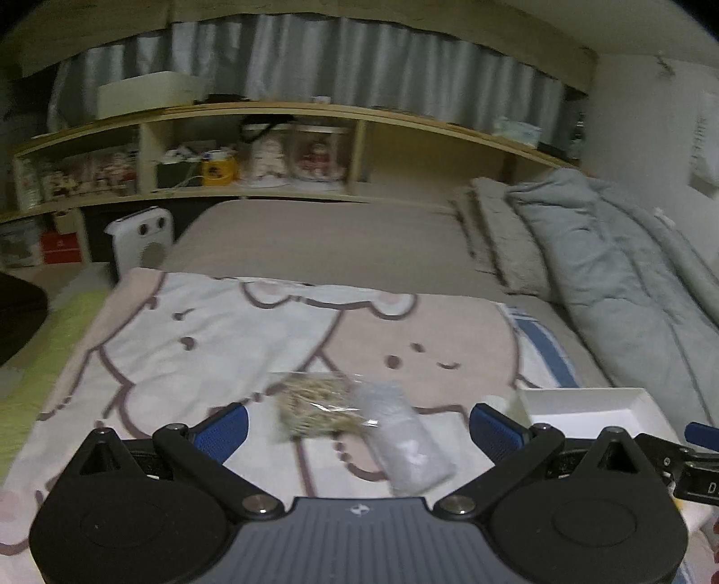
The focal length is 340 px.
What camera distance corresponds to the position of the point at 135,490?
0.182 ft

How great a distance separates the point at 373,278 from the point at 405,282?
0.067 m

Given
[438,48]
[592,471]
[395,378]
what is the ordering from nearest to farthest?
[592,471] → [395,378] → [438,48]

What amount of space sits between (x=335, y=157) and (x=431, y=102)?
49.1 centimetres

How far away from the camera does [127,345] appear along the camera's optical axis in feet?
1.260

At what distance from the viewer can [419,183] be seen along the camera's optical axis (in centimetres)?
122.9

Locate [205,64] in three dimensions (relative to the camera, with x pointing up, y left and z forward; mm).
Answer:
(1036, 602, 899)

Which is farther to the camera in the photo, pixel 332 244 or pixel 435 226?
pixel 435 226

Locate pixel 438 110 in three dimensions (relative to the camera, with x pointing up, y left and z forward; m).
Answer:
(0.846, -0.305, 1.074)

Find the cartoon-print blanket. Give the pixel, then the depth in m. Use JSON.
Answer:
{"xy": [225, 333], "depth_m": 0.451}

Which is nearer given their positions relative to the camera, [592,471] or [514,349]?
[592,471]

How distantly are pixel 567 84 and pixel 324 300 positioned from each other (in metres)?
1.500

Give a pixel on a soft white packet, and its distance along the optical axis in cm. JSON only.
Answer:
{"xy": [407, 452], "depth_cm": 33.2}

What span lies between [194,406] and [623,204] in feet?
3.684

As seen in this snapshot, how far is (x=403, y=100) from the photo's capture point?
3.539ft

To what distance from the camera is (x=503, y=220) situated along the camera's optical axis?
2.619 ft

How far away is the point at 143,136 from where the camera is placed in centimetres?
76.6

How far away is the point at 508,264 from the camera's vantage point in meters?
0.749

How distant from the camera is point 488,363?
48.8 centimetres
